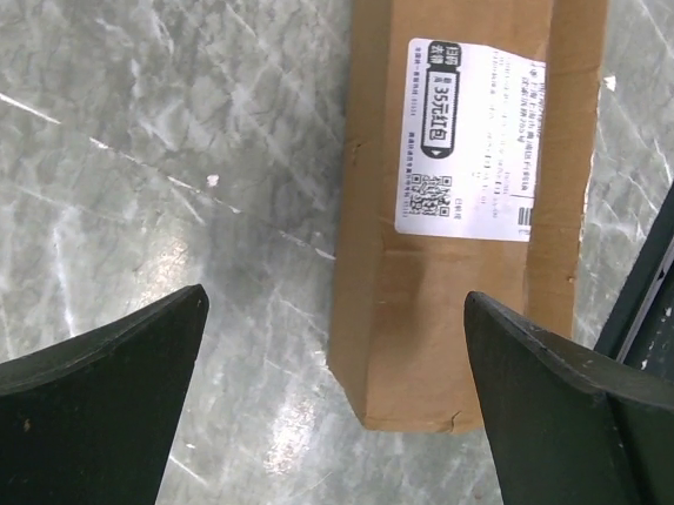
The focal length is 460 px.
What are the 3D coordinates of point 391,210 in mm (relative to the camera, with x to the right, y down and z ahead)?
(21, -16, 179)

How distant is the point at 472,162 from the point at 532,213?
0.122ft

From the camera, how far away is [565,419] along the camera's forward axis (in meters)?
0.08

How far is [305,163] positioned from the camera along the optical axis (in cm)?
24.6

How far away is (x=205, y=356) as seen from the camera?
0.25 m

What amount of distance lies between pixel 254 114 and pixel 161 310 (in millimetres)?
148

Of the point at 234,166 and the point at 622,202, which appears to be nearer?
the point at 234,166

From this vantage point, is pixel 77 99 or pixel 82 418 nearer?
pixel 82 418

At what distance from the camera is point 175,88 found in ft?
0.76

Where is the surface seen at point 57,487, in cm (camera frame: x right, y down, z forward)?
(-4.7, 3.9, 7.8)

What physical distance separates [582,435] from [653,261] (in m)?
0.28

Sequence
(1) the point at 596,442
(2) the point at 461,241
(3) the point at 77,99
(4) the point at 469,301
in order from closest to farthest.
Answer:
1. (1) the point at 596,442
2. (4) the point at 469,301
3. (2) the point at 461,241
4. (3) the point at 77,99

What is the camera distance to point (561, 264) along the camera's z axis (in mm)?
214

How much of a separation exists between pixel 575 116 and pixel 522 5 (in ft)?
0.19

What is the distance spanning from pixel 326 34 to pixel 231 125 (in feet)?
0.23

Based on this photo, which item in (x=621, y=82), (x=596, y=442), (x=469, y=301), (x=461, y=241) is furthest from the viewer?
(x=621, y=82)

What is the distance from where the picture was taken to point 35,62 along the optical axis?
0.22 meters

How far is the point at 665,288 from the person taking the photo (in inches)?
11.74

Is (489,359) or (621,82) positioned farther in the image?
(621,82)

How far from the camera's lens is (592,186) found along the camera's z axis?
278 mm

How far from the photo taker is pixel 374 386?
186 mm

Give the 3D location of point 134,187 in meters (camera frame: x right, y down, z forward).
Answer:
(-0.101, -0.033, 0.233)

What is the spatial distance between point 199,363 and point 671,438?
0.23m
